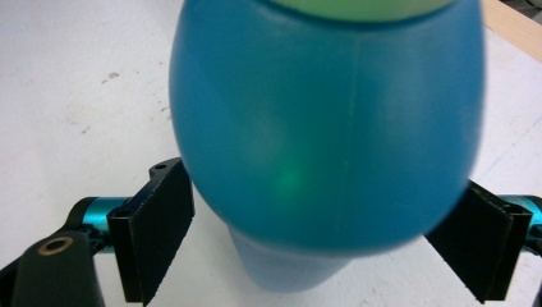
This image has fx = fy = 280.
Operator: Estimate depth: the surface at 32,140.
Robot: Approximately 21.9 centimetres.
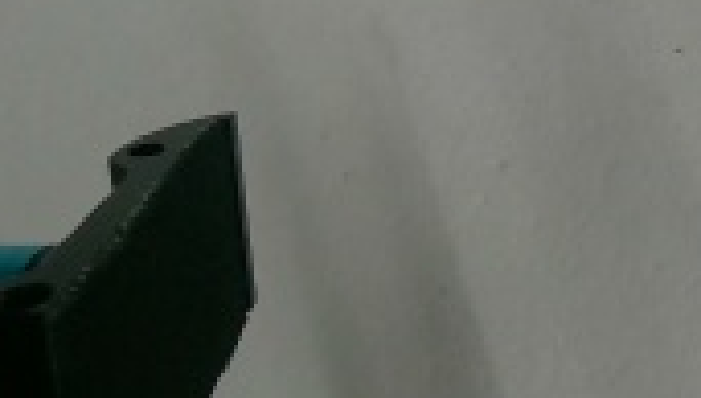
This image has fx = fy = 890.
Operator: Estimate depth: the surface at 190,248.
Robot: Approximately 9.2 centimetres.
